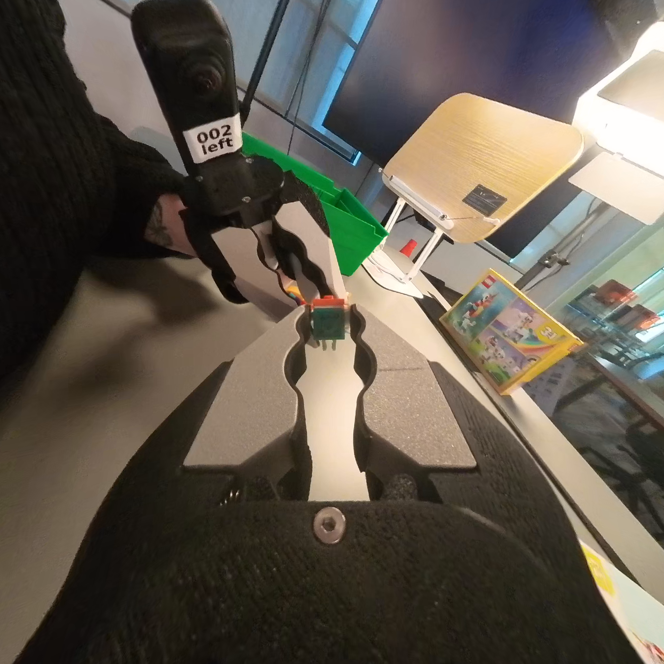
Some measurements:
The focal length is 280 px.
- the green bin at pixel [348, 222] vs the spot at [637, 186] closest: green bin at pixel [348, 222]
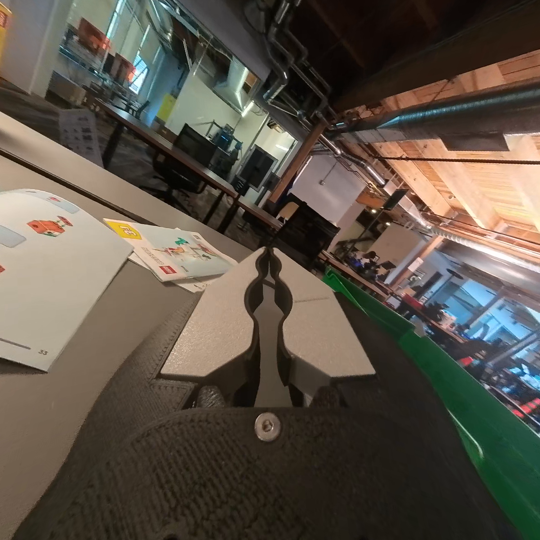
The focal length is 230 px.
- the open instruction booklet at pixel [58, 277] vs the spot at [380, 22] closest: open instruction booklet at pixel [58, 277]
